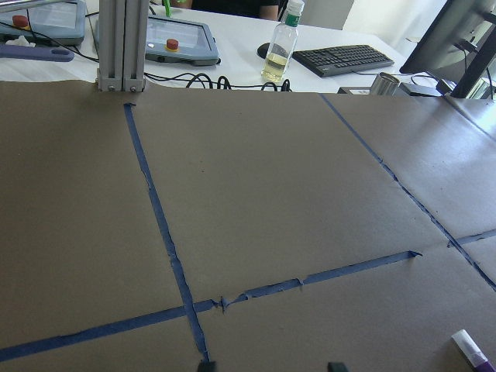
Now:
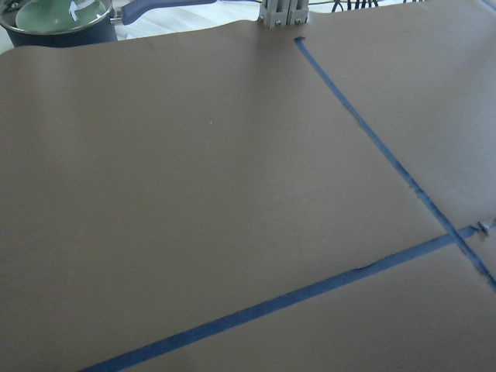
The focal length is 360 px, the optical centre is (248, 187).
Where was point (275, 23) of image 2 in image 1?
[108, 88]
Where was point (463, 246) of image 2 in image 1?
[193, 320]
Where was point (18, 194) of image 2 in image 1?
out of view
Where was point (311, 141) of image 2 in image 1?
[85, 200]
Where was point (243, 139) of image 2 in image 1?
[11, 190]
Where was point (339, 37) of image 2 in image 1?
[172, 109]
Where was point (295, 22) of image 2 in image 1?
[131, 89]
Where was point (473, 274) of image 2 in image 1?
[189, 351]
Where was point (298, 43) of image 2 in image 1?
[127, 108]
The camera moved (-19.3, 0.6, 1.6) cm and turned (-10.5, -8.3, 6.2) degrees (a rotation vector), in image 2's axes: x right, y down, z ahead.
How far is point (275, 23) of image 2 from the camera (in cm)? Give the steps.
Same point in image 1: (108, 88)
Lens distortion: small
Without the rotation = (108, 88) rotated by (10.5, 8.3, -6.2) degrees = (145, 33)
Parallax in x = 145 - 275 = -130 px
Pixels from centre = 145 - 248 = -103 px
Depth = (focal length · move right - pixels from centre · move ahead) / parallax = (360 · (-19.3) - (-103) · 1.6) / (-130) = (-6948 - (-164.8)) / (-130) = -6783.2 / (-130) = 52.2 cm
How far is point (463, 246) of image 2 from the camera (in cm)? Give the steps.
Same point in image 1: (193, 320)
Lens distortion: small
Without the rotation = (193, 320) rotated by (10.5, 8.3, -6.2) degrees = (257, 250)
Parallax in x = 257 - 463 = -206 px
Pixels from centre = 257 - 248 = 9 px
Depth = (focal length · move right - pixels from centre · move ahead) / parallax = (360 · (-19.3) - 9 · 1.6) / (-206) = (-6948 - 14.4) / (-206) = -6962.4 / (-206) = 33.8 cm
